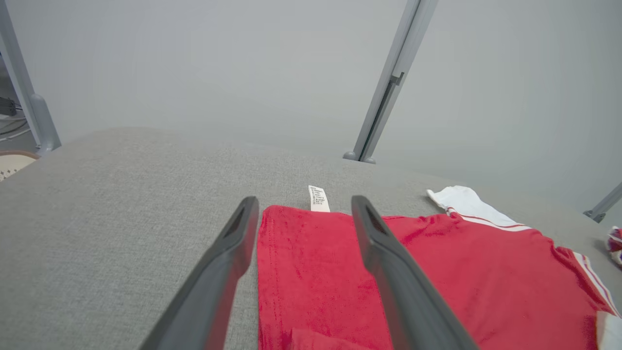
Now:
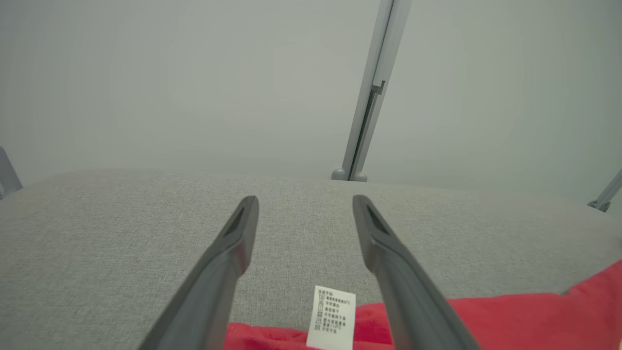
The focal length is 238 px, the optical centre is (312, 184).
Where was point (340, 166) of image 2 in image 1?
[351, 149]
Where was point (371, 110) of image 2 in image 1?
[388, 99]
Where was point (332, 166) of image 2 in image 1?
[344, 147]
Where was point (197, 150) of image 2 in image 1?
[221, 121]
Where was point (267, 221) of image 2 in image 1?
[290, 183]
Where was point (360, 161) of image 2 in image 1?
[371, 146]
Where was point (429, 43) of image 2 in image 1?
[450, 41]
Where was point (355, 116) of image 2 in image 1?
[372, 103]
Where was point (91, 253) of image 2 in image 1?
[155, 190]
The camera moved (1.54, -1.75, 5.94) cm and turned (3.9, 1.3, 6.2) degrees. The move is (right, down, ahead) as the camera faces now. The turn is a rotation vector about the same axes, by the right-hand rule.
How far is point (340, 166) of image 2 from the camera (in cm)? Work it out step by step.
Match in image 1: (351, 149)
Lens distortion: small
Corrected for the turn = (351, 149) rotated by (-3.9, -1.3, -6.2) degrees = (342, 162)
Disparity in y = 162 - 166 = -4 px, too small to triangulate
Estimated depth: about 74.4 cm
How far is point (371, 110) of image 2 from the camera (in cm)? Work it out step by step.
Match in image 1: (388, 99)
Lens distortion: small
Corrected for the turn = (388, 99) rotated by (-3.9, -1.3, -6.2) degrees = (372, 110)
Disparity in x = 372 - 371 = 1 px, too small to triangulate
Estimated depth: about 65.7 cm
